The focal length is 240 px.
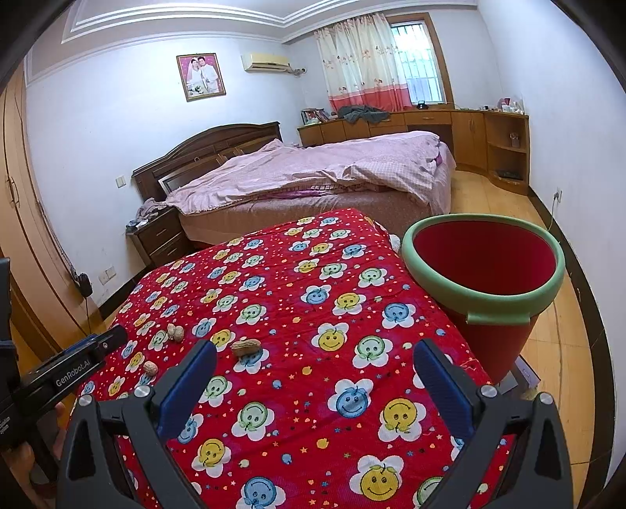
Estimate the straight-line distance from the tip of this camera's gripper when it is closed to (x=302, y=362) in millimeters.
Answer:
103

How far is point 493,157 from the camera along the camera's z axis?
1.823m

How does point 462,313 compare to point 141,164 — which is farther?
point 141,164

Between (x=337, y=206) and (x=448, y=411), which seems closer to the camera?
(x=448, y=411)

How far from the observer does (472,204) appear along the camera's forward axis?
1627 mm

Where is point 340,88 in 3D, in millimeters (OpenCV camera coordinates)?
(399, -2766, 2827)

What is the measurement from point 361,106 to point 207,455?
369.0 centimetres

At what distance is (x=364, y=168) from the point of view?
858mm

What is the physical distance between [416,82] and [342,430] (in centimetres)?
385.8

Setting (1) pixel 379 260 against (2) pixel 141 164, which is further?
(2) pixel 141 164

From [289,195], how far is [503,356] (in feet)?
3.531

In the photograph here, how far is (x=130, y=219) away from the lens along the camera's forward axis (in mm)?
1652

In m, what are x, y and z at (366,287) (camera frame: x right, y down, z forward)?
(0.063, 0.018, 0.285)

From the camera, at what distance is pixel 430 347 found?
92mm

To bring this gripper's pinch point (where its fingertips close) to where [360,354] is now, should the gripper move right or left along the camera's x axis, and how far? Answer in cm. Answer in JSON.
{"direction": "right", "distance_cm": 4.1}

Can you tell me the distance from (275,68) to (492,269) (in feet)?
12.533

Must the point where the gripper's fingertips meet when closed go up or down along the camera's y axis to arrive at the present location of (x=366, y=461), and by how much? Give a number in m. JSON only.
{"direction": "down", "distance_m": 0.097}

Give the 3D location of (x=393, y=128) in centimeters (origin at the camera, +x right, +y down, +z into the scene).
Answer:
(102.6, -186.3, 258.9)

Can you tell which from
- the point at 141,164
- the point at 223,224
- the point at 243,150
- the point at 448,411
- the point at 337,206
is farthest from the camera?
the point at 243,150

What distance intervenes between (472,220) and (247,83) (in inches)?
131.26

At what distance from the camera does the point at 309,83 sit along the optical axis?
3.025m

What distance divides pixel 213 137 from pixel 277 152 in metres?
0.761

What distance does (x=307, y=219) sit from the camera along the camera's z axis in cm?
51.8

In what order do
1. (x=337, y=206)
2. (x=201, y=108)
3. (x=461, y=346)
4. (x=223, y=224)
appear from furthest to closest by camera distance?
(x=201, y=108) → (x=223, y=224) → (x=337, y=206) → (x=461, y=346)

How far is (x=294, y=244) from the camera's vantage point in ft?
1.411

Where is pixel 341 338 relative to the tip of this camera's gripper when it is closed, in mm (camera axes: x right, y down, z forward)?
(26, 30, 103)

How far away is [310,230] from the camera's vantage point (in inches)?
18.41
